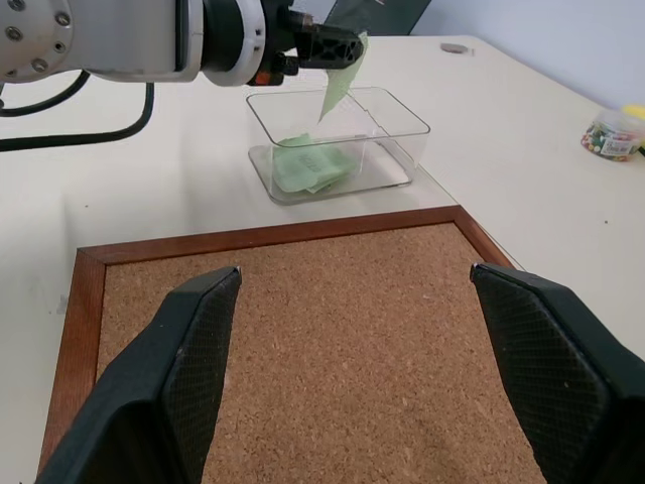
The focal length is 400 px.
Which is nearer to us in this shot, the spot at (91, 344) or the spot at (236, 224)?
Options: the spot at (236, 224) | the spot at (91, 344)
the spot at (91, 344)

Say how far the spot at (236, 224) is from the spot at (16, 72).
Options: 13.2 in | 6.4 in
6.4 in

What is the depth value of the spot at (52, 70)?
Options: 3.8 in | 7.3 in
7.3 in

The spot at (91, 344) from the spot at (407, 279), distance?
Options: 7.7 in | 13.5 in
7.7 in

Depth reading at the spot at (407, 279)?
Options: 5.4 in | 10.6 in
10.6 in

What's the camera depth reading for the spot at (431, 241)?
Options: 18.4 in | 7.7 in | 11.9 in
11.9 in

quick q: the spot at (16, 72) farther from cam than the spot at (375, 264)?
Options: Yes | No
No

